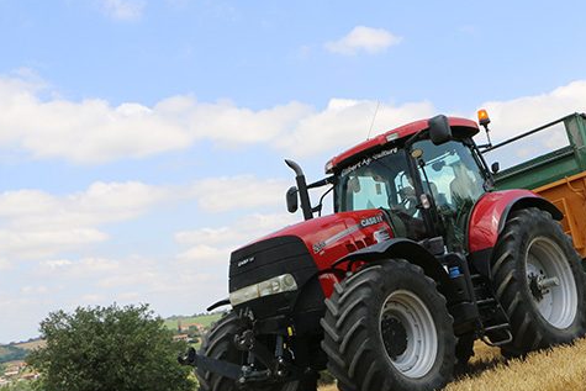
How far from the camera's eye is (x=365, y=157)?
673 centimetres

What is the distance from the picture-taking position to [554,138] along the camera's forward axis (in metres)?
8.37

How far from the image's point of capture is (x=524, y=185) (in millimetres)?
8656

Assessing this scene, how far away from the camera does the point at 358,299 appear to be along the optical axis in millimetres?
4832

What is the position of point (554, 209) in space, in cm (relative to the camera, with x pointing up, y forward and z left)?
(-15, 732, -287)

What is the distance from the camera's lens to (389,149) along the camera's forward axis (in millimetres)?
6551

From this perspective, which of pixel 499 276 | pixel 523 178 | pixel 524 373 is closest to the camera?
pixel 524 373

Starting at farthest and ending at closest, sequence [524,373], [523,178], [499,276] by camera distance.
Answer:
[523,178] → [499,276] → [524,373]

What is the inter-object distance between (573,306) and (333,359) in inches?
133

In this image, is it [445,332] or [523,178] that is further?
[523,178]

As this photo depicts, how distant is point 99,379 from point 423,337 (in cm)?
2944

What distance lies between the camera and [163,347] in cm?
3362

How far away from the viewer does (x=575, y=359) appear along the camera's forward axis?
5.19 meters

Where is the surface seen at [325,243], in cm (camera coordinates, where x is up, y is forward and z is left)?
(-39, 555, -26)

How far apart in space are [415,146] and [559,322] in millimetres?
2408

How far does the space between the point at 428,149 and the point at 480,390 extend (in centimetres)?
260

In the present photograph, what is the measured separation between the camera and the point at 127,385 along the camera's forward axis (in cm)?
3170

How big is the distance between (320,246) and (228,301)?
1043 millimetres

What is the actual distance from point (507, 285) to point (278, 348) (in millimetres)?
2270

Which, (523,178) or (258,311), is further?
(523,178)

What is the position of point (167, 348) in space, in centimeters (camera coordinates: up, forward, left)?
(-741, 3377, 606)

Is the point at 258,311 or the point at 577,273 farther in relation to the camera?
the point at 577,273

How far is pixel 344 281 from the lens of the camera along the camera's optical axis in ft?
16.4
